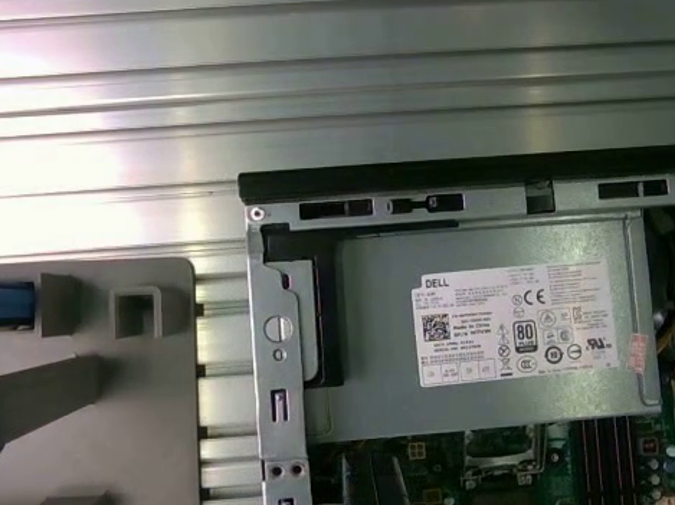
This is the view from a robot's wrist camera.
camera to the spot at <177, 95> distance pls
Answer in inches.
About 15.0 in.
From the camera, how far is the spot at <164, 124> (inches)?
14.9 in or so.
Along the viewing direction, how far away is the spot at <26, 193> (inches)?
Maybe 14.7 in.
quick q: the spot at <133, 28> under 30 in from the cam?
Yes.
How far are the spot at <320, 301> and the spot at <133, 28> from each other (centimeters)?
I get 28.0 cm.
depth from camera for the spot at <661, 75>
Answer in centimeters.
About 39.4 cm from the camera.
